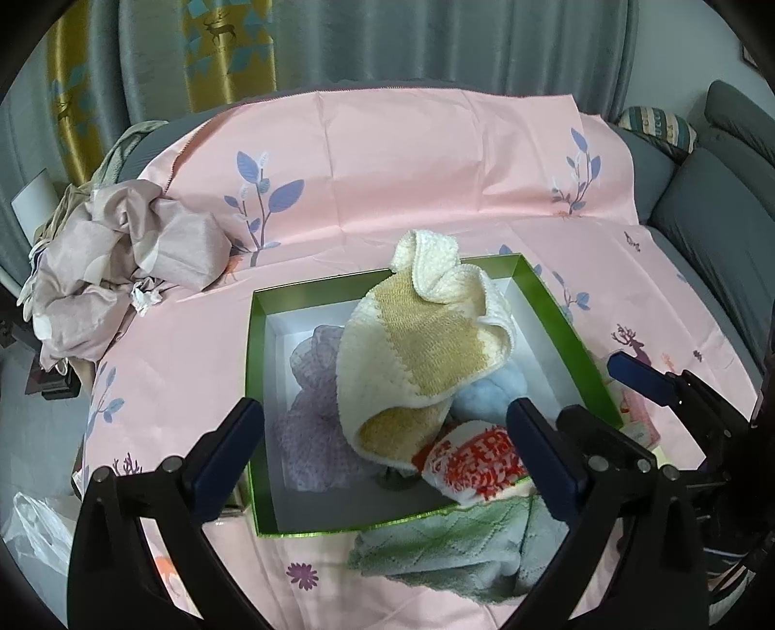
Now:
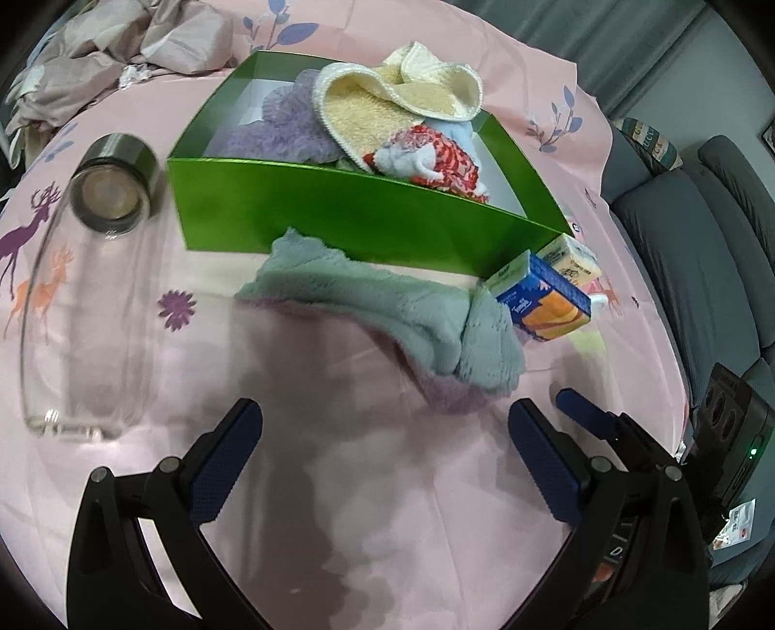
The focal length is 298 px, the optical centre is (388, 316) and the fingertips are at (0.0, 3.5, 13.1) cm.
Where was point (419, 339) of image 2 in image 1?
[488, 566]
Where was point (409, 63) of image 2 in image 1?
[420, 267]
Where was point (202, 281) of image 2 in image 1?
[314, 556]
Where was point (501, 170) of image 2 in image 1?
[545, 330]
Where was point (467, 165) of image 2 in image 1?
[507, 465]
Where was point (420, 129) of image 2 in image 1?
[456, 472]
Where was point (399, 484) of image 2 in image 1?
out of view
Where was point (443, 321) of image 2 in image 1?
[506, 545]
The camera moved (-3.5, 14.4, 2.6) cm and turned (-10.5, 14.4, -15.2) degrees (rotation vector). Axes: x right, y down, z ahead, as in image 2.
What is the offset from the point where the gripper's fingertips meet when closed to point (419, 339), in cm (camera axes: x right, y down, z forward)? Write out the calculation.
Match in image 1: (488, 566)
Lens distortion: too large to triangulate
Estimated depth ≈ 15.4 cm
Right of the camera = (x − centre x) × depth / focal length = (419 − 388) × 15.4 / 298 = 1.6 cm
Down from the camera = (y − centre y) × depth / focal length = (339 − 316) × 15.4 / 298 = 1.2 cm
Offset = (right, down, depth) − fingertips = (1.6, 1.2, 15.4) − (0.0, 3.5, 13.1) = (1.6, -2.3, 2.3) cm
Between the fingers? no
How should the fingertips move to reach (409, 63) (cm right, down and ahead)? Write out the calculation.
Match in image 1: (420, 267)
Lens distortion: too large to triangulate
Estimated depth ≈ 18.2 cm
Right of the camera ≈ 1.7 cm
Down from the camera ≈ -21.3 cm
Offset = (right, down, depth) − fingertips = (1.7, -21.3, 18.2) − (0.0, 3.5, 13.1) = (1.7, -24.8, 5.1) cm
Between the fingers? no
